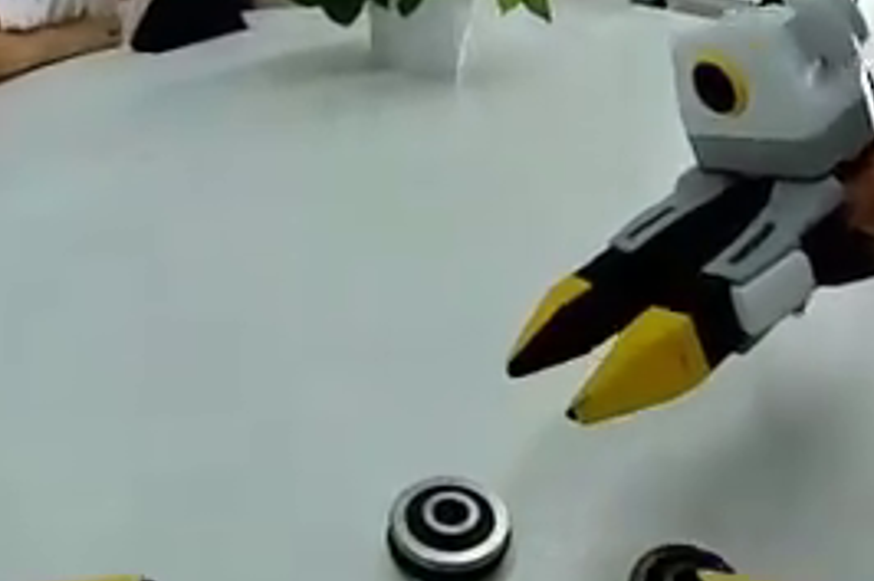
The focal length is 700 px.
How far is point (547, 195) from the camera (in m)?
0.539
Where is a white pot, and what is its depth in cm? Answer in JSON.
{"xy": [418, 44], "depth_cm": 84.9}
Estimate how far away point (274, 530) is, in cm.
24.4
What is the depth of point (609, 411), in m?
0.219
